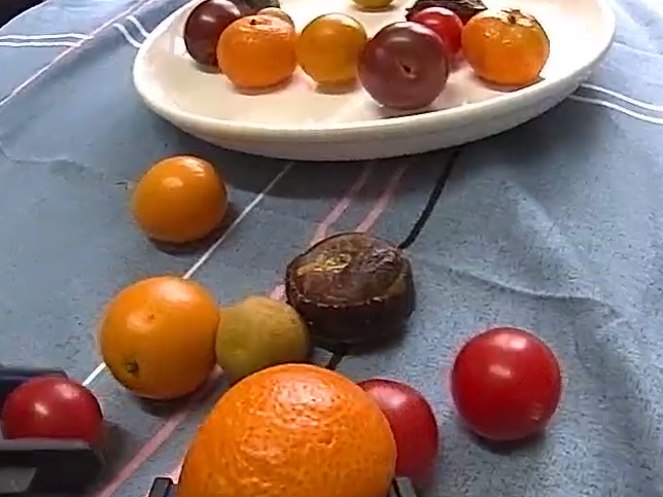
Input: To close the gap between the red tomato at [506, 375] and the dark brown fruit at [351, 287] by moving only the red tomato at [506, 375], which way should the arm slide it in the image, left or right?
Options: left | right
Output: left
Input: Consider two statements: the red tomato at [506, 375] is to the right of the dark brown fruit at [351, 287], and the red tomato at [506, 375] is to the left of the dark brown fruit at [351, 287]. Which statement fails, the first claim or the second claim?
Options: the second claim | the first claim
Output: the second claim
